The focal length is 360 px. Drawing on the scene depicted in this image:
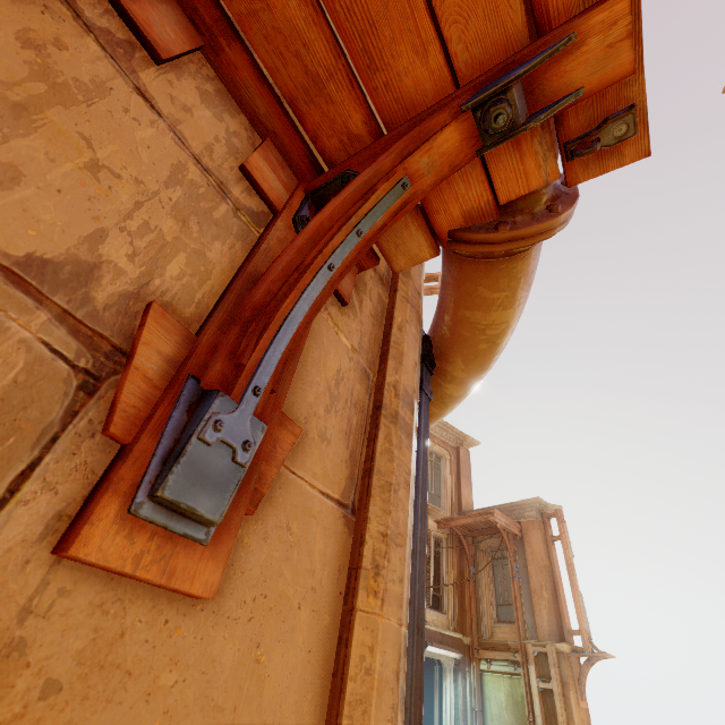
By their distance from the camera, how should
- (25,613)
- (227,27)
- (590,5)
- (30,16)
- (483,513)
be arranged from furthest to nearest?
(483,513) → (227,27) → (590,5) → (30,16) → (25,613)

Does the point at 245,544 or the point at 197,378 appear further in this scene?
the point at 245,544

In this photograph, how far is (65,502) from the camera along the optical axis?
65cm

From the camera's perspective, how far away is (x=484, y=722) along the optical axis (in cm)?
1173

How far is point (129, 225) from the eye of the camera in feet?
2.93

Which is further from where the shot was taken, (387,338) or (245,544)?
(387,338)

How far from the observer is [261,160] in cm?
140

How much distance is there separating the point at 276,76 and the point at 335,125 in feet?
0.85

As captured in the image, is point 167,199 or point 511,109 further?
point 511,109

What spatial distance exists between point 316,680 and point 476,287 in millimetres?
1743

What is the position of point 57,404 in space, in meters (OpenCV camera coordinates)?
(-0.57, 0.08, 0.67)

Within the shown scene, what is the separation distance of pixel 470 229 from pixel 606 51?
0.68 meters

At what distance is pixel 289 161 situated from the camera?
5.08 feet

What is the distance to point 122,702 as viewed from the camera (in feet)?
2.10

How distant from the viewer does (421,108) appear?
4.41ft

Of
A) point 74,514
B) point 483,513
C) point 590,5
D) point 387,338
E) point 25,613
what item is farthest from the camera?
point 483,513

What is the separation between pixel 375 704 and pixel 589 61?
6.63ft

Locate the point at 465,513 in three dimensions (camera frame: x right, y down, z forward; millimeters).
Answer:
(4481, 6610, 15844)

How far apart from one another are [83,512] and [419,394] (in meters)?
1.78

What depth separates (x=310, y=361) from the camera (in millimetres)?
1386

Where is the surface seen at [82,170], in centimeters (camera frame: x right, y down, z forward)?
(-64, -44, 83)

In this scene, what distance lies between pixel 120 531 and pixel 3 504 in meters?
0.17

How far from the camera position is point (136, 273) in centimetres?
88
